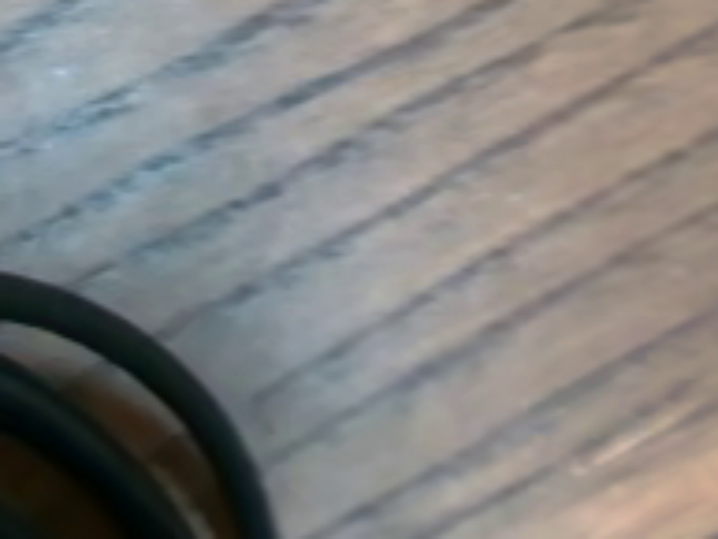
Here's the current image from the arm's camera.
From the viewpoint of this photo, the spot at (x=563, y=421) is 12.3 centimetres away.
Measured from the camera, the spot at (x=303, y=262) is 11.7 centimetres away.
